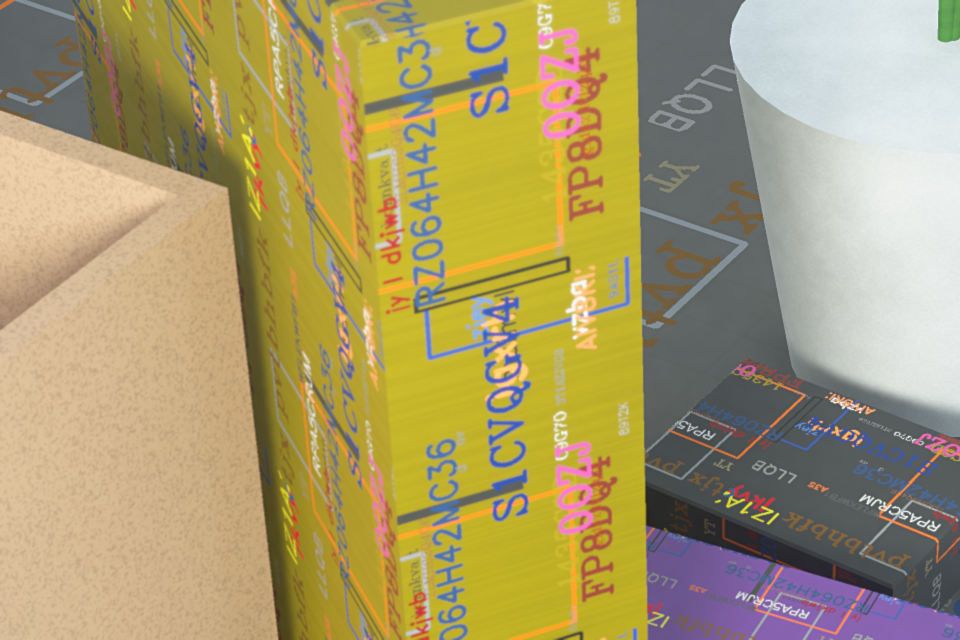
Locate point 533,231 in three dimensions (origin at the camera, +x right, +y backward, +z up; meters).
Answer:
(0.010, -0.557, 0.016)

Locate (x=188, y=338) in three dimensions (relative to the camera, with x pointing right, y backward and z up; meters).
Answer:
(-0.059, -0.613, -0.004)

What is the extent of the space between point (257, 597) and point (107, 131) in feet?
0.492

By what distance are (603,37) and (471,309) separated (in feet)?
0.191

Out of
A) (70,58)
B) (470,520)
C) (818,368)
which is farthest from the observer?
(70,58)

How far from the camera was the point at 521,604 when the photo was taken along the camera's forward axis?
60.6 centimetres

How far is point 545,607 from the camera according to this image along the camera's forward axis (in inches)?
23.99

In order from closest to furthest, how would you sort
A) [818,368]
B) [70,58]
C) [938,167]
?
[938,167], [818,368], [70,58]

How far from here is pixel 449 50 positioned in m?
0.528

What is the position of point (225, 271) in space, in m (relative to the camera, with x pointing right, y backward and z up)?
(-0.052, -0.618, 0.010)

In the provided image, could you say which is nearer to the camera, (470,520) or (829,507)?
(470,520)

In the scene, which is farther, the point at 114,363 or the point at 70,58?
the point at 70,58

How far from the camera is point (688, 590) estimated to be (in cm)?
76.5

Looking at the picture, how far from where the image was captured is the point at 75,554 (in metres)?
0.602

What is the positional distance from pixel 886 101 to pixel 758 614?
6.32 inches

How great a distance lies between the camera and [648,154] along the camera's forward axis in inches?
40.27

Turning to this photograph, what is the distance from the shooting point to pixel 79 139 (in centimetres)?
62.7

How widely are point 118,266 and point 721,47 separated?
523mm

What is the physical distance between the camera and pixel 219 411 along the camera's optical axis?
63.1 centimetres

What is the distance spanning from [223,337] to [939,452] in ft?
0.925

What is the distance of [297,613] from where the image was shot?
692 millimetres

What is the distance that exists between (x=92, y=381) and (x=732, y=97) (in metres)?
0.497
